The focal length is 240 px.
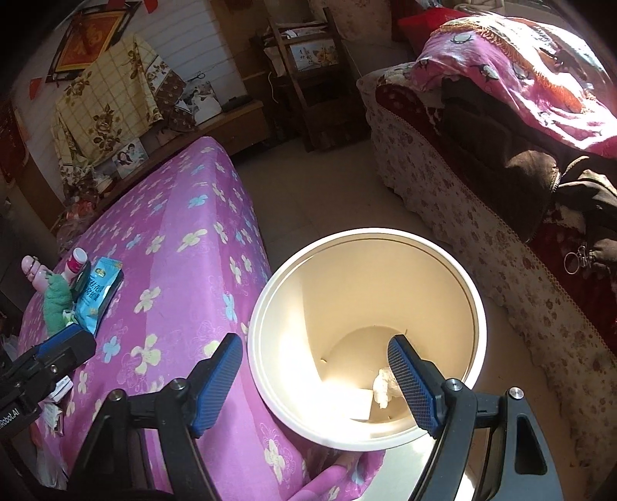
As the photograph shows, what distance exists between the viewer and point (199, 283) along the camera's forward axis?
0.708 ft

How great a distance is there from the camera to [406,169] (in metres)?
0.654

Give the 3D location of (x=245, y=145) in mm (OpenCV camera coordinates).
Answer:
(-423, -803, 1311)

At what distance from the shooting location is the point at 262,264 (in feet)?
1.707

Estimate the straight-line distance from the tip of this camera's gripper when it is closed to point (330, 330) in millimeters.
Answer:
318

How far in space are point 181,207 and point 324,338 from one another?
1.142ft

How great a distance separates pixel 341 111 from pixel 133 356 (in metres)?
1.424

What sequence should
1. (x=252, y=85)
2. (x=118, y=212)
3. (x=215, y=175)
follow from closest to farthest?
(x=215, y=175) < (x=118, y=212) < (x=252, y=85)

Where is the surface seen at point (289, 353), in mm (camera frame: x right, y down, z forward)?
(-33, 120, 335)

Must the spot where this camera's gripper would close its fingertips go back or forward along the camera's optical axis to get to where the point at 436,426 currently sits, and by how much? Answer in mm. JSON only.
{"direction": "back", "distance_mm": 72}

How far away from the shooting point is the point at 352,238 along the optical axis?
1.029ft

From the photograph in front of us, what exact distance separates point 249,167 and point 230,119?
365 mm

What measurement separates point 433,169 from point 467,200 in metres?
0.135

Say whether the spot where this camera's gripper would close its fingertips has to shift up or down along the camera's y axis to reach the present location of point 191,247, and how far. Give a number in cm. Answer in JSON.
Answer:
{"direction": "up", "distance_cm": 6.5}

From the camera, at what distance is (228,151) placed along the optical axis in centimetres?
128.8

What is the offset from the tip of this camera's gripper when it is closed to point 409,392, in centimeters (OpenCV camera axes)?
(3.9, 1.3, -4.6)

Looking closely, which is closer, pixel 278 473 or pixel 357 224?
pixel 278 473

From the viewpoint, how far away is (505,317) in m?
0.483

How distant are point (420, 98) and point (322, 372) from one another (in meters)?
0.638

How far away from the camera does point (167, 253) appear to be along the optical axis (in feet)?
0.869

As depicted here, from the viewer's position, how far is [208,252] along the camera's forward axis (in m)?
0.251

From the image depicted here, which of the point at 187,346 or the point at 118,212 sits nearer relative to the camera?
the point at 187,346

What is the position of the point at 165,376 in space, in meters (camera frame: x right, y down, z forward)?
(-0.125, 0.089, 0.159)

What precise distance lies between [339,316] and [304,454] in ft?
0.860

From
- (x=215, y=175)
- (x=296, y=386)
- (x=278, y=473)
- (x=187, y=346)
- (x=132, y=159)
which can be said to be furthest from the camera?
(x=132, y=159)

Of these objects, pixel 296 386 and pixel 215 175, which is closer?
pixel 296 386

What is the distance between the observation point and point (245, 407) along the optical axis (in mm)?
154
